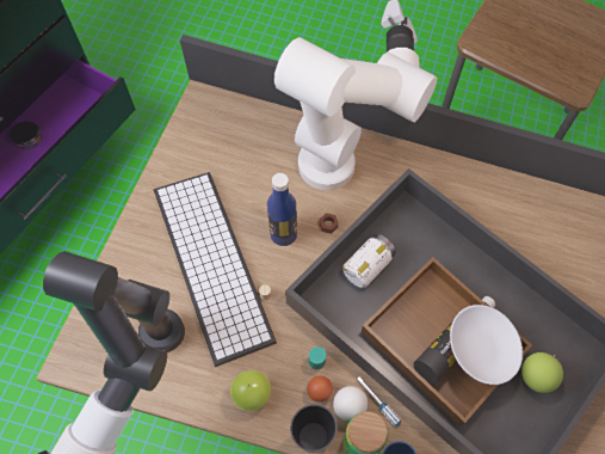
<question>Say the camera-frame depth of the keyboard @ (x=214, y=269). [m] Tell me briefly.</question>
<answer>The depth is 1.37 m.</answer>
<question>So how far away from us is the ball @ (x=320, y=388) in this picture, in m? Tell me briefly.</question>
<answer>1.21 m from the camera.</answer>
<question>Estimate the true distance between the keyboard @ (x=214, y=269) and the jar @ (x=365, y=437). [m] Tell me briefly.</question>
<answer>It comes to 0.50 m.</answer>
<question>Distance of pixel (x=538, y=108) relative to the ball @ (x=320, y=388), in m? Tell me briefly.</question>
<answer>1.62 m</answer>
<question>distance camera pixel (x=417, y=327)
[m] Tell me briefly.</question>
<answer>1.31 m or so.</answer>
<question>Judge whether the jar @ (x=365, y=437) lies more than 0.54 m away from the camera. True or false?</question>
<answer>true</answer>
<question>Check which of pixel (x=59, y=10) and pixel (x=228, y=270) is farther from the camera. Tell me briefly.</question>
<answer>That's pixel (x=59, y=10).</answer>
